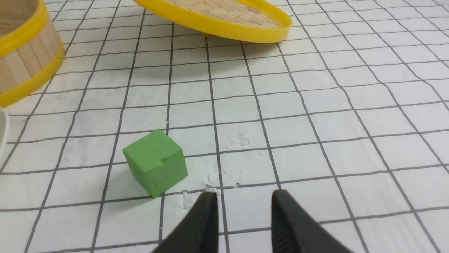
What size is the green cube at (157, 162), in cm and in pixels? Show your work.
Physical size ≈ 4.6 cm
Opposite edges: (141, 138), (173, 185)
Size in the image = √((173 − 141)² + (185 − 138)²) = 57 px
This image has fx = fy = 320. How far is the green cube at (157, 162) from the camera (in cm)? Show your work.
Depth = focal length × physical size ÷ size in the image = 320 × 4.6 ÷ 57 = 25.8 cm
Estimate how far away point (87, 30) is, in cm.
48.4
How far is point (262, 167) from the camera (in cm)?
27.4
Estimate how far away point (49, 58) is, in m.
0.387
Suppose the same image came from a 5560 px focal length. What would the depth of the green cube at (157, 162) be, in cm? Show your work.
Depth = focal length × physical size ÷ size in the image = 5560 × 4.6 ÷ 57 = 448.7 cm
